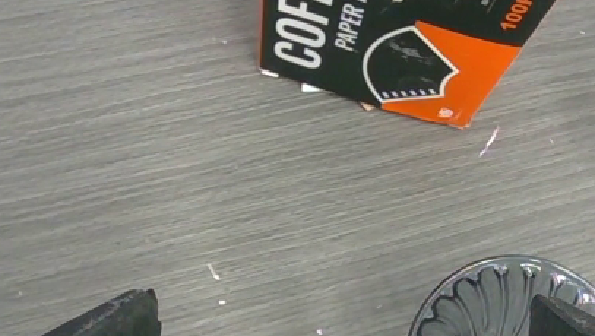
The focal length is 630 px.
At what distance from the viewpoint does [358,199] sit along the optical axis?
37.3 cm

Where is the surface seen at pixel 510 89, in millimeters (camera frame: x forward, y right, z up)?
(407, 140, 51)

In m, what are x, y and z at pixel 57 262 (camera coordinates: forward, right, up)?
(0.348, -0.128, -0.052)

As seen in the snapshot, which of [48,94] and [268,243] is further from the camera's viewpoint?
[48,94]

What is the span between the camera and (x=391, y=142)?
387 millimetres

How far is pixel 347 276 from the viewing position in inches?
13.97

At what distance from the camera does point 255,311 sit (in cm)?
34.4

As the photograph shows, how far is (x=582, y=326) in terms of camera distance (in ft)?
0.367

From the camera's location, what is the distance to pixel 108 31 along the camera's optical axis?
1.318ft

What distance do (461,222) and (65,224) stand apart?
226 mm

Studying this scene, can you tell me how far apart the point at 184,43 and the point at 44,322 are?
182 mm

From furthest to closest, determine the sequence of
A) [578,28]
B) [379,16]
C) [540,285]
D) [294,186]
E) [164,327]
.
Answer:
[578,28] > [294,186] > [164,327] > [379,16] > [540,285]

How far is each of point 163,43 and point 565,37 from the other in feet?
0.868

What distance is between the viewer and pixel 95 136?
0.376 metres

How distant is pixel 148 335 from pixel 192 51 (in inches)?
11.04

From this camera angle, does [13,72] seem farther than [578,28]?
No

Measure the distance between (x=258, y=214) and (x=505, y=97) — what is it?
0.581 feet

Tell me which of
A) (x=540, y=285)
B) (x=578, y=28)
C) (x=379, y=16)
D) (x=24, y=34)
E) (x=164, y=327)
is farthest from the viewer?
(x=578, y=28)

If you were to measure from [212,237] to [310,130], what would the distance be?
0.087m

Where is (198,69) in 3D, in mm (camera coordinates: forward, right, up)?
(397, -59, 59)

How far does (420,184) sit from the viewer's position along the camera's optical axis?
0.379m

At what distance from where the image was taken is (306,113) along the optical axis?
0.391m

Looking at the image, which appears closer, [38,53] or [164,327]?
[164,327]
